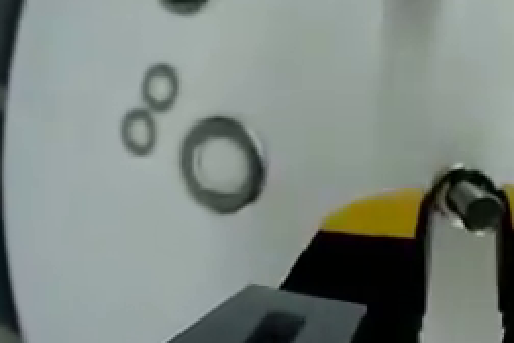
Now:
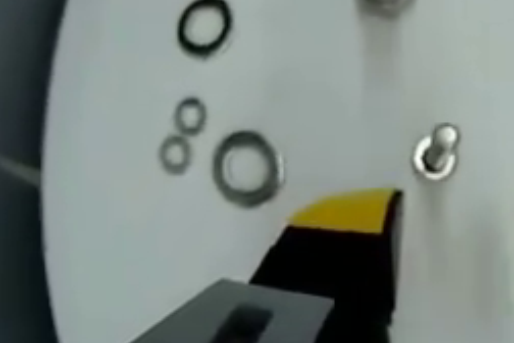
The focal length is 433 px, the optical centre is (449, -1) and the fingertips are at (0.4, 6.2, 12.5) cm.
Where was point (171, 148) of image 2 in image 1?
[136, 125]
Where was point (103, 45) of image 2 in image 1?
out of view
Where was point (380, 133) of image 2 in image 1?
[399, 135]
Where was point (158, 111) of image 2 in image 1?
[124, 75]
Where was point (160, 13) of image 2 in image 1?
out of view
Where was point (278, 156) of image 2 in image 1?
[260, 152]
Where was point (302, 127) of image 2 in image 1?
[296, 118]
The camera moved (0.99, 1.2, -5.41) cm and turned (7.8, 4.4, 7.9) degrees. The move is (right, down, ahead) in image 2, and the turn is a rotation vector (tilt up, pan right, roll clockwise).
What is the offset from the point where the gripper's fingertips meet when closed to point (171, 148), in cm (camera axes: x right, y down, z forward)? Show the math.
Match in image 1: (136, 125)
Lens distortion: large, but it has little effect on this depth
Corrected for the turn = (136, 125) rotated by (-7.8, -4.4, -7.9) degrees = (89, 253)
Shift in y = 253 − 148 = 105 px
Pixels from centre = 253 − (-1) = 254 px
Depth = (focal length × move down − pixels from centre × move ahead) ÷ shift = (433 × 1.2 − 254 × (-5.41)) ÷ 105 = (519.6 − (-1374.14)) ÷ 105 = 1893.74 ÷ 105 = 18.0 cm
Right of the camera ≈ -14.3 cm
Down from the camera ≈ 7.7 cm
From the fingertips = (right, down, depth) − fingertips = (-14.3, 7.7, 18.0) − (0.4, 6.2, 12.5) = (-14.7, 1.5, 5.5) cm
Would closing now pinch that exact spot? no
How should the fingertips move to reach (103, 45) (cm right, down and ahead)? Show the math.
Match in image 1: out of view, so can't triangulate
Depth ≈ 19.2 cm
Right of the camera ≈ -20.2 cm
Down from the camera ≈ 2.7 cm
From the fingertips = (right, down, depth) − fingertips = (-20.2, 2.7, 19.2) − (0.4, 6.2, 12.5) = (-20.6, -3.5, 6.7) cm
Would closing now pinch that exact spot? no
